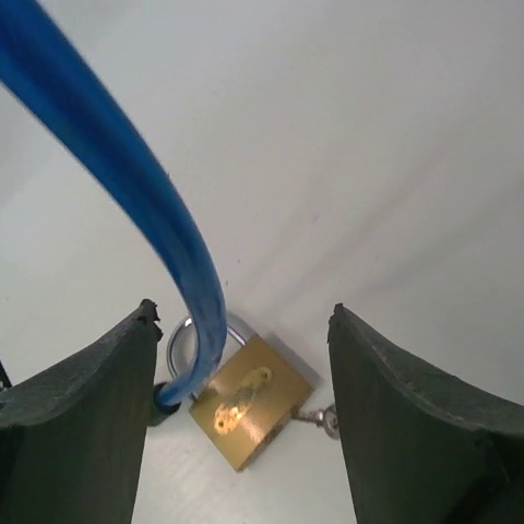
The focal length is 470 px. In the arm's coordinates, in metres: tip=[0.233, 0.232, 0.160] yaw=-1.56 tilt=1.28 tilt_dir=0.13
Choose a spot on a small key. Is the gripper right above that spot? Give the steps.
Small key: at (321, 417)
Spot straight below the gripper: (244, 315)
Offset right in the image ~ -0.012 m (measured in the arm's xy plane; from this camera angle, the point appears right of the landing spot)
Offset up in the image ~ -0.024 m
Image right, in the arm's axes = (cos(yaw), sin(yaw)) = (cos(-1.56), sin(-1.56)) = (0.011, -1.000)
Image up, in the arm's axes = (-sin(yaw), cos(yaw)) = (1.000, 0.011)
Move = offset right * image right + offset up * image up = -0.012 * (0.011, -1.000) + (-0.024) * (1.000, 0.011) = (-0.024, 0.012) m
Target = tip + move = (0.233, 0.232) + (-0.024, 0.012) = (0.209, 0.244) m
Distance to move = sqrt((-0.024)**2 + 0.012**2) = 0.027 m
Lined up (within 0.02 m)? 0.027 >= 0.02, so no
